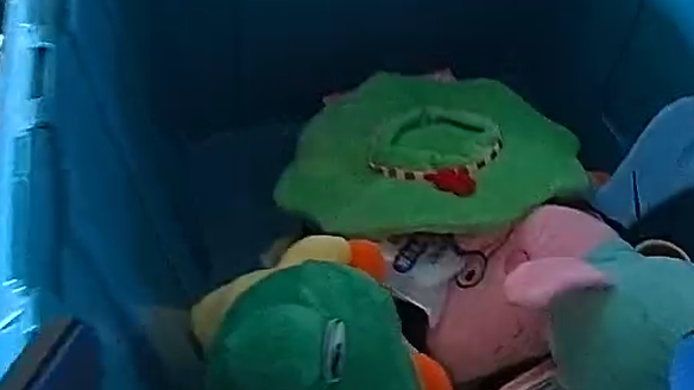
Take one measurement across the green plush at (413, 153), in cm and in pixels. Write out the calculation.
Actual size ≈ 20.4 cm
Edge pixels: (293, 160), (577, 145)
Size in the image = sqrt((577 - 293)^2 + (160 - 145)^2) = 284 px
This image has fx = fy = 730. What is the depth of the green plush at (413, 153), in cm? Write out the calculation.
Distance = focal length * actual size / size in the image = 730 * 20.4 / 284 = 52.4 cm
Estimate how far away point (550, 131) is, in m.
0.504
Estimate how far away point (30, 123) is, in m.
0.221
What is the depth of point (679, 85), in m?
0.438
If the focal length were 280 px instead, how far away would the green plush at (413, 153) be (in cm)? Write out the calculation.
Distance = focal length * actual size / size in the image = 280 * 20.4 / 284 = 20.1 cm
